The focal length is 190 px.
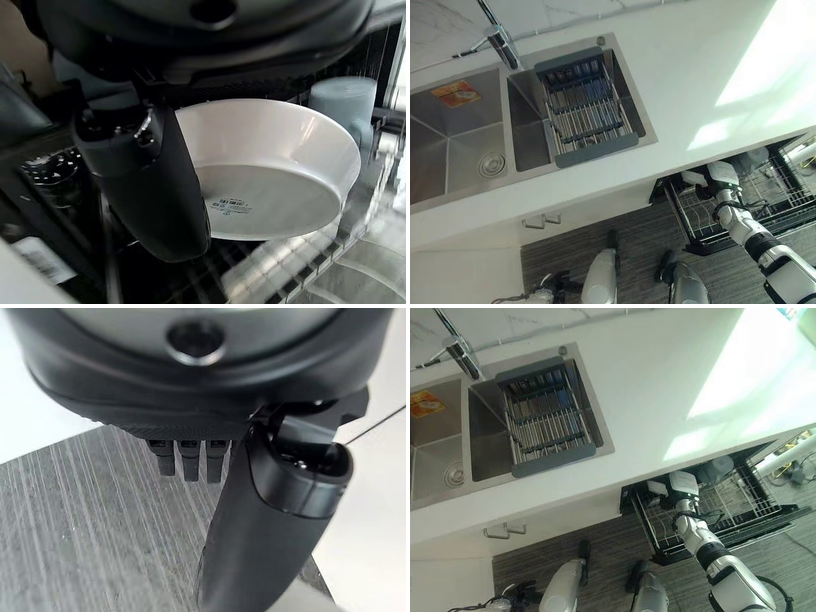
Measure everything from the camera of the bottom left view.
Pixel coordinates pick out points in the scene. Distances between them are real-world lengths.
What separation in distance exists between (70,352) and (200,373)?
32mm

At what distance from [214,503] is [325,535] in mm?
289

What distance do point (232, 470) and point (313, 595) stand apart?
16.7 cm

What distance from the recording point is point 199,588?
0.109 metres

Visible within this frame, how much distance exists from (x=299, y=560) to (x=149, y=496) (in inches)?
20.28

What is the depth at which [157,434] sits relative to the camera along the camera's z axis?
8.2 centimetres

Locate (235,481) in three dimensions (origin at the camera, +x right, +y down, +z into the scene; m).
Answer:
(0.009, 0.006, 0.073)

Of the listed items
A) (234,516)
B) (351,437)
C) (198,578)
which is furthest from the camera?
(351,437)

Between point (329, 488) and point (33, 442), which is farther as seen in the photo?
point (33, 442)

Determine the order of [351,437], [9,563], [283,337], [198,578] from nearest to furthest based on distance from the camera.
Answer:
[283,337]
[198,578]
[351,437]
[9,563]

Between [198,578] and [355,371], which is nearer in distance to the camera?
[355,371]

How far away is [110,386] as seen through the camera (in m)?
0.053

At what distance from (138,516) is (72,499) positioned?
18.7 centimetres

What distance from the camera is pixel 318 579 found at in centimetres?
53.7

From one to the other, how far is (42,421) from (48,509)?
237mm

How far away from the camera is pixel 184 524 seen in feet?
1.750

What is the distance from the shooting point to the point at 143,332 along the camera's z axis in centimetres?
4.4

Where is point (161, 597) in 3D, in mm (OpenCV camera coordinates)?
(-129, 332, 494)

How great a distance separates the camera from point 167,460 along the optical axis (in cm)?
13.6

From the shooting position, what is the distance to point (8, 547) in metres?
0.499

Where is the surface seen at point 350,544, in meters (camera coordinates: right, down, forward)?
(0.282, 0.158, 0.395)

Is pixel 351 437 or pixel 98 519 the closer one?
pixel 351 437

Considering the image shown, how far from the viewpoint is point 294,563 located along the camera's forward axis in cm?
7.2
